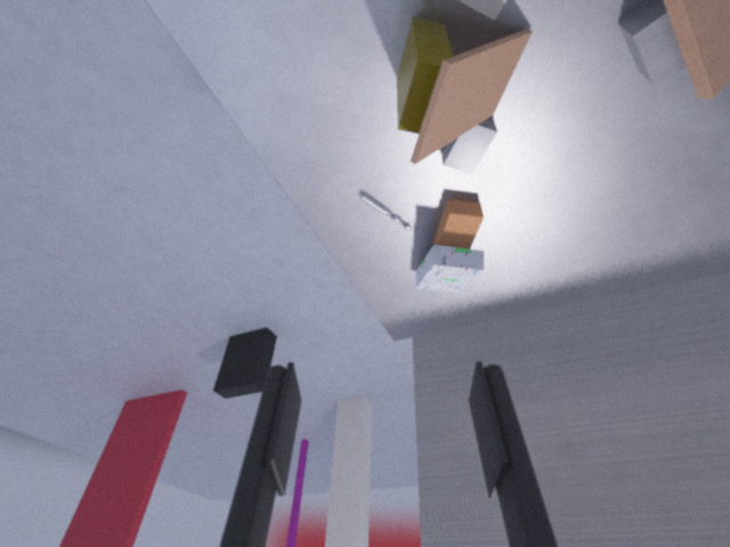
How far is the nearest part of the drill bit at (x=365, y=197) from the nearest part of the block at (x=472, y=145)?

approx. 10 centimetres

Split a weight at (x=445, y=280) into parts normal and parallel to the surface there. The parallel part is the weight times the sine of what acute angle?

approx. 23 deg

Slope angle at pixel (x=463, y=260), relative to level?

approx. 67 deg

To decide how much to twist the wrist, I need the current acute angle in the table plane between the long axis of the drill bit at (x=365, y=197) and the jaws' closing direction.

approx. 42 deg

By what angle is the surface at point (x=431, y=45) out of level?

approx. 90 deg

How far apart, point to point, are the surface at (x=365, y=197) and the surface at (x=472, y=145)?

approx. 15 centimetres

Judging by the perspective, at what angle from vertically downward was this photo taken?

approx. 48 deg

